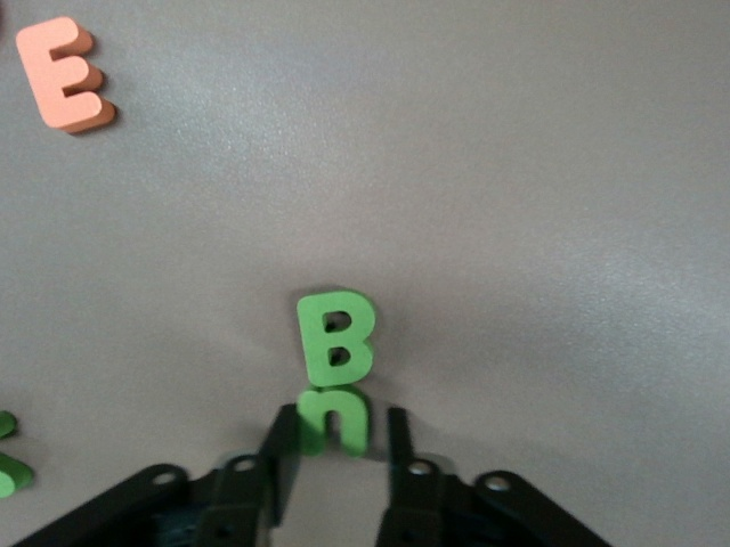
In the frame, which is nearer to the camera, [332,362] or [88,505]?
[88,505]

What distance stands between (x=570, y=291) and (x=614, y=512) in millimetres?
84

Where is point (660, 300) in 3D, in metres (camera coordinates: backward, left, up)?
(-0.150, -0.100, -0.008)

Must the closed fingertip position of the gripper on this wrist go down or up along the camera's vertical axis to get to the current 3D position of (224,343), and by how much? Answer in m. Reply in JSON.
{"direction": "up", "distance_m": 0.039}

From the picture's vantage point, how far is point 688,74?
142 millimetres

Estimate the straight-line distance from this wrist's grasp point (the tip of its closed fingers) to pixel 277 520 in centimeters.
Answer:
4.1

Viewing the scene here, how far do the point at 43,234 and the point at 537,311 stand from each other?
6.79 inches

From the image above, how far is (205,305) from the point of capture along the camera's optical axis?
0.15 meters

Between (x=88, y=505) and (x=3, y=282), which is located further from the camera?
(x=3, y=282)

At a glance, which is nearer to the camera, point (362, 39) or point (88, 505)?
point (88, 505)

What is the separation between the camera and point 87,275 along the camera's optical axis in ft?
0.50

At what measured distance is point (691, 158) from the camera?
0.14m

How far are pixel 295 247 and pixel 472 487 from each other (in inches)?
3.55

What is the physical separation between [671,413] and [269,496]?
0.14 meters

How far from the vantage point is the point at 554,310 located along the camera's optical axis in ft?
0.50

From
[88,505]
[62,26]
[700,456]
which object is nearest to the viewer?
[88,505]

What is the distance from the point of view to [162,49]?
0.471ft

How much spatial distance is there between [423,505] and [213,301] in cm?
9.5

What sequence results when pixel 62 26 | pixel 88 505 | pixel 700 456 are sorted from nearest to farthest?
pixel 88 505 < pixel 62 26 < pixel 700 456

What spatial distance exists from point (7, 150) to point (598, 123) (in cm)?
19.8

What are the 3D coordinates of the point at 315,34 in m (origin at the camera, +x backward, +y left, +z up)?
(-0.142, 0.017, 0.079)

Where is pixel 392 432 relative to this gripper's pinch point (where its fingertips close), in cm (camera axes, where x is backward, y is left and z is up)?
(2.4, -1.8, 1.3)

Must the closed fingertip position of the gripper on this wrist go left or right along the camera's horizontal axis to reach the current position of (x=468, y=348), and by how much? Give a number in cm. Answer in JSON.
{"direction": "right", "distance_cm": 4.5}

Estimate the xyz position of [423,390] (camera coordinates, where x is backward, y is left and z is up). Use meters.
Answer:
(-0.155, -0.019, -0.039)

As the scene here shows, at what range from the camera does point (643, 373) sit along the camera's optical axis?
0.15m

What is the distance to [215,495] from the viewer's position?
4.27 inches

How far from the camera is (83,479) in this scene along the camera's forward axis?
0.16m
